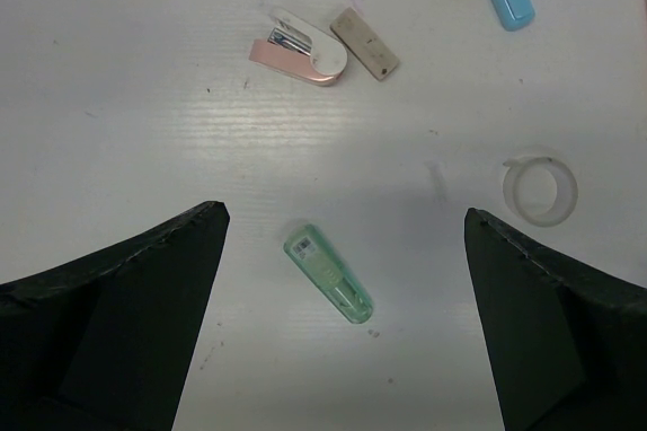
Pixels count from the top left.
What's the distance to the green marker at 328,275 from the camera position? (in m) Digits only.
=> 0.323
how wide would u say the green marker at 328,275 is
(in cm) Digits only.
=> 2.7
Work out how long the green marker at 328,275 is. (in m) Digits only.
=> 0.085
